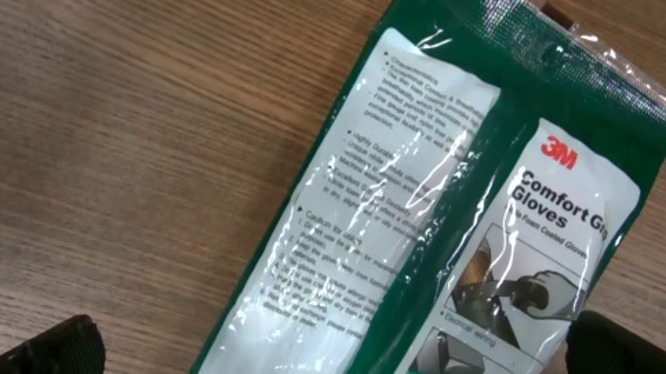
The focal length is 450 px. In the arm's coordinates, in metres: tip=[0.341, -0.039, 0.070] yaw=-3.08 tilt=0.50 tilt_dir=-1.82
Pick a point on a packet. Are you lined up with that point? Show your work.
Packet: pixel (462, 207)
Where the gripper would land: (301, 276)
Gap right in the image ≈ 0.063 m
Gap up in the image ≈ 0.026 m
Image right, in the arm's axes = (cos(yaw), sin(yaw)) = (cos(-3.08), sin(-3.08)) = (-0.998, -0.062)
Image up, in the arm's axes = (-sin(yaw), cos(yaw)) = (0.062, -0.998)
Move = gap right × image right + gap up × image up = 0.063 × (-0.998, -0.062) + 0.026 × (0.062, -0.998) = (-0.061, -0.030) m
Goal = tip + move = (0.341, -0.039) + (-0.061, -0.030) = (0.280, -0.069) m
Distance to move = √((-0.061)² + (-0.030)²) = 0.068 m
Lined up (within 0.02 m)? 0.068 ≥ 0.02, so no
